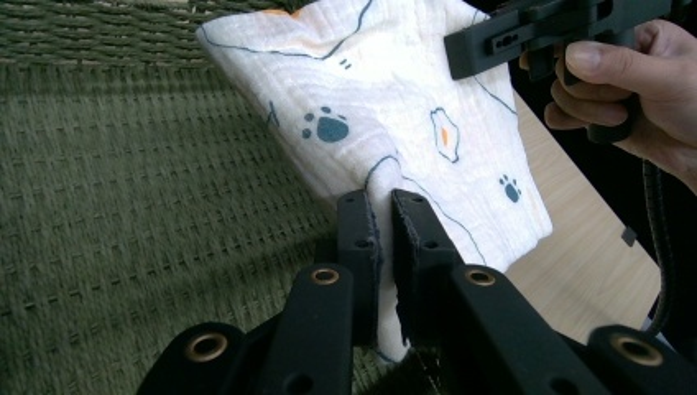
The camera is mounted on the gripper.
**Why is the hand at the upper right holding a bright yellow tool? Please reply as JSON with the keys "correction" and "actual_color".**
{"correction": "The tool in the hand is not bright yellow.", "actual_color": "black"}

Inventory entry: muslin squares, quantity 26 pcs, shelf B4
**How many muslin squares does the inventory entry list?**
26 pcs

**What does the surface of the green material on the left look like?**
It has a woven texture with rows of small stitches or gaps.

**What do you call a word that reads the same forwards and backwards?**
A word that reads the same in both directions is called a palindrome.

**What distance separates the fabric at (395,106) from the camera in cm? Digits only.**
17.3

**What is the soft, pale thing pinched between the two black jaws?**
It is a piece of white cloth.

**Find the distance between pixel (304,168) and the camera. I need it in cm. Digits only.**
13.1

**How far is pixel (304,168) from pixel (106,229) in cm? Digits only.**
19.3

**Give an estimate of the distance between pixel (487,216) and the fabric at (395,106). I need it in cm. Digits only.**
7.4

